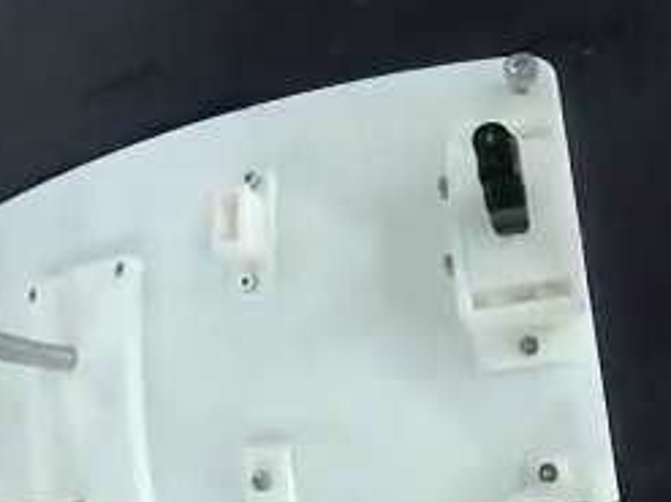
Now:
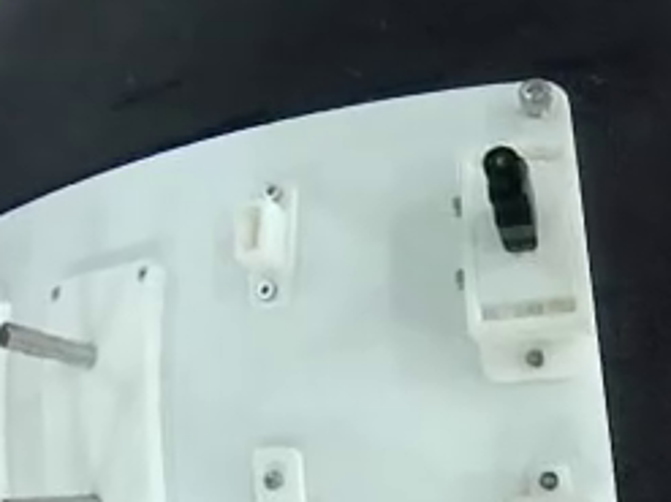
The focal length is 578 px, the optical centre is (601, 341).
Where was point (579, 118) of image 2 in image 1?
[568, 92]
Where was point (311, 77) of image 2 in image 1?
[289, 59]
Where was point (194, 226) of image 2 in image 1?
[171, 218]
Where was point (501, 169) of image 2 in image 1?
[490, 147]
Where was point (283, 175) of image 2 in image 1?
[262, 161]
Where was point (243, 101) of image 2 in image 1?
[219, 87]
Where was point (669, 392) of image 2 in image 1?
[669, 376]
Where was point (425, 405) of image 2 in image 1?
[416, 397]
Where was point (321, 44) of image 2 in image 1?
[299, 25]
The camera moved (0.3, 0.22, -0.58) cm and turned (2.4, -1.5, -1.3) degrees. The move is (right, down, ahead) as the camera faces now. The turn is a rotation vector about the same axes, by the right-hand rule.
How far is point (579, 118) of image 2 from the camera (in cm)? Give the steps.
In image 1: (568, 92)
Lens distortion: too large to triangulate
Depth by eye ≈ 17.4 cm
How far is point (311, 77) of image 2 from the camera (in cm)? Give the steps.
In image 1: (289, 59)
Lens distortion: too large to triangulate
Depth by eye ≈ 17.1 cm
